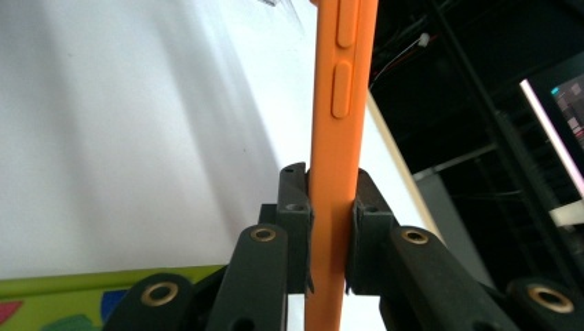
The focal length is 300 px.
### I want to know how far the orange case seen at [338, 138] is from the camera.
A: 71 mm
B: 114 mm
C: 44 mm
A

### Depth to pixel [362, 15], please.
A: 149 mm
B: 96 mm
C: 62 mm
C

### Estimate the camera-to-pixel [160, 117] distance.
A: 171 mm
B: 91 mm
A

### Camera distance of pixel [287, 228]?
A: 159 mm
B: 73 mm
B

